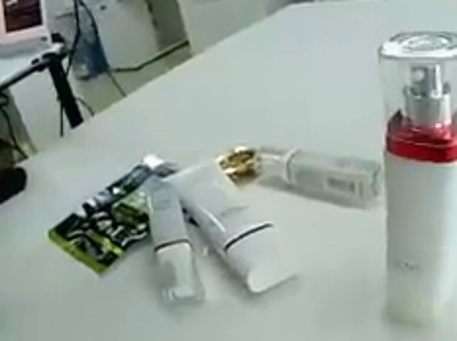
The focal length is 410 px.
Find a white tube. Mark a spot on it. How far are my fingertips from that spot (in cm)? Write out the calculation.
Where the fingertips would meet: pixel (266, 297), depth ~ 12.8 cm
White tube: pixel (248, 245), depth ~ 28.5 cm
Forward = object depth - fingertip depth = 28.5 - 12.8 = 15.7 cm
Right of the fingertips ~ 0.0 cm
Down from the fingertips ~ 2.8 cm
Straight-line distance = sqrt(forward**2 + right**2 + down**2) = sqrt(15.7**2 + 0.0**2 + 2.8**2) = 15.9 cm
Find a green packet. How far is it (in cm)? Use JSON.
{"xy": [108, 224], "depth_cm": 39.1}
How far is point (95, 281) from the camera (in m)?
0.324
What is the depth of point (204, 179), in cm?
40.2
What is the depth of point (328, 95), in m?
0.561
